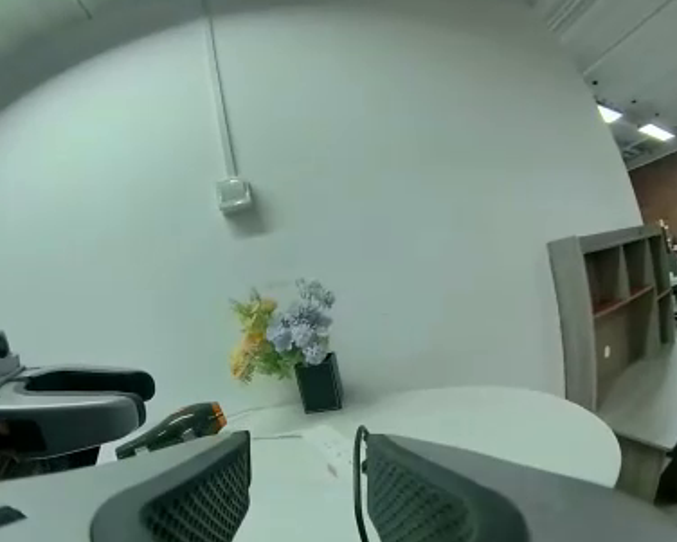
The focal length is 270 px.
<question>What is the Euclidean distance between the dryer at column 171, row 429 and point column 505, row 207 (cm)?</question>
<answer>~117.1 cm</answer>
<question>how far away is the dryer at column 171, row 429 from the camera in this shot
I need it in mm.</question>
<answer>~433 mm</answer>
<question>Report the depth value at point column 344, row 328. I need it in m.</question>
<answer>~0.737 m</answer>
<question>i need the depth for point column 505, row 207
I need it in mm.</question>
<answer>~904 mm</answer>
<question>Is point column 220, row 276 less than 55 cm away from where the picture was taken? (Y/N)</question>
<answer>N</answer>
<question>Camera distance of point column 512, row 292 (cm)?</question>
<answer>~86.2 cm</answer>
